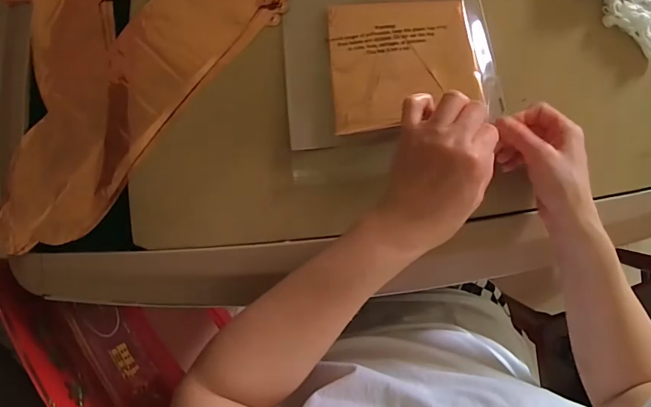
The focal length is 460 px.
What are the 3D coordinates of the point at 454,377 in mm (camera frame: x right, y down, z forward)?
(101, 149, 357)

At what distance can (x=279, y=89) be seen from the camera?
16.41 inches

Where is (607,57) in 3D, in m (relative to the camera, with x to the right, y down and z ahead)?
(0.301, -0.153, 0.409)

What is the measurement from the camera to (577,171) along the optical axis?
0.33 meters

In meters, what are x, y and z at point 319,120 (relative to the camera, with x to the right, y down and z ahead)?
(-0.005, -0.074, 0.411)

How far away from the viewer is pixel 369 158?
1.327 feet

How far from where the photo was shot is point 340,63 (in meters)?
0.41

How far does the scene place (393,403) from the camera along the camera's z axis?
319mm

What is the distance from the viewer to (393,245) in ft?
1.08

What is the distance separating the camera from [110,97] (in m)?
0.43

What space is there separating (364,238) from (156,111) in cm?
24.1

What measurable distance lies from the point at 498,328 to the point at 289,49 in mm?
390

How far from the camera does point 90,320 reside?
24.40 inches

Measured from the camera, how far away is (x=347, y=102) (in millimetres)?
402
